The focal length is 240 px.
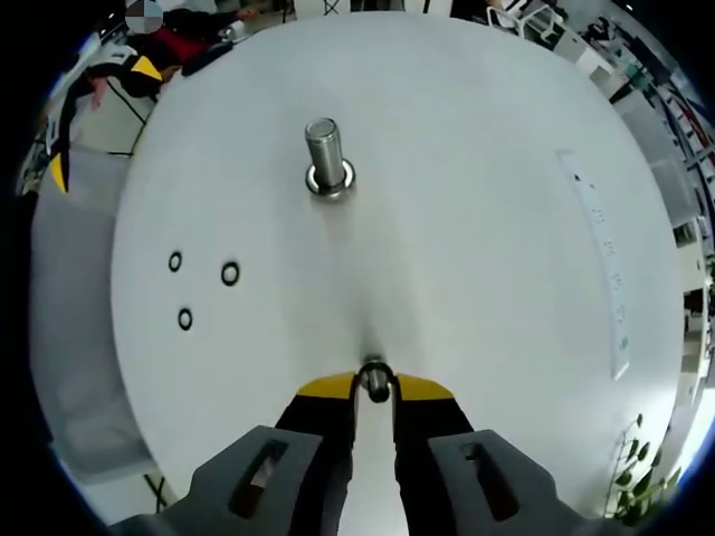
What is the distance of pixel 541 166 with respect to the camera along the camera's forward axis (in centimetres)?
18.5

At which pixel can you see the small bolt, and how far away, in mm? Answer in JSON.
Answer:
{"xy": [377, 379], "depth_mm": 118}

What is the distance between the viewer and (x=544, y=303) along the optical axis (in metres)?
0.160

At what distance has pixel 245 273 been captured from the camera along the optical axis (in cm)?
16.1

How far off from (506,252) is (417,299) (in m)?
0.085

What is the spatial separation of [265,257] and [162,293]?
0.379 ft

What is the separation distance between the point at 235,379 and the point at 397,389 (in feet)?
0.421

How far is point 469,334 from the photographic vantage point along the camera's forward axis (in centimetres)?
15.6

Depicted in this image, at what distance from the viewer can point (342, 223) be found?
16.8 centimetres

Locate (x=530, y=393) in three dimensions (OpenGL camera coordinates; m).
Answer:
(0.139, -0.102, -0.146)

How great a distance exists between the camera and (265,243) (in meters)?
0.165

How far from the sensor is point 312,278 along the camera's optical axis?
0.161 metres

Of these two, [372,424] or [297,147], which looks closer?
[372,424]

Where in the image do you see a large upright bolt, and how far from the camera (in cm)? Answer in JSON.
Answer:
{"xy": [325, 156], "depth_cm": 12.4}

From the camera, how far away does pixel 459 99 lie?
0.198 m

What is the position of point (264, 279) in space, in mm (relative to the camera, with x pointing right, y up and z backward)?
(-74, -5, -160)

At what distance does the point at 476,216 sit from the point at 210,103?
342 mm

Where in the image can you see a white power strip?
(603, 257)

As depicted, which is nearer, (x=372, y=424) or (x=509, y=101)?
(x=372, y=424)
